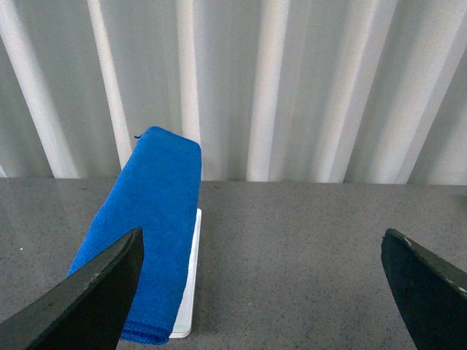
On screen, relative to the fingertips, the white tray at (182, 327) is lower.
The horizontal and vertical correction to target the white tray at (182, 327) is 73 mm to the left and 279 mm down.
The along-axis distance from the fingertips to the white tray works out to 148 mm.
